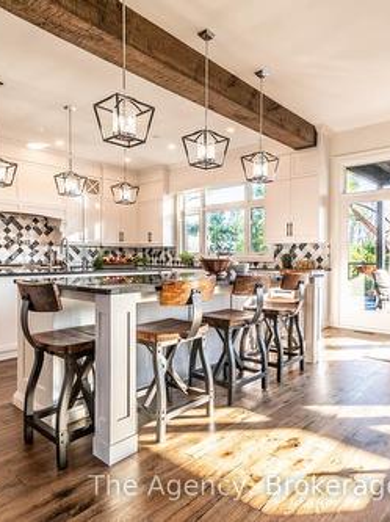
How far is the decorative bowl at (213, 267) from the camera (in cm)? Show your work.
Opposite edges: (200, 262), (230, 262)
Actual span ~ 24.6 cm
Apparent span = 230 - 200 = 30 px
Focal length ~ 360 px
Depth = focal length * actual span / apparent span = 360 * 24.6 / 30 = 295.2 cm
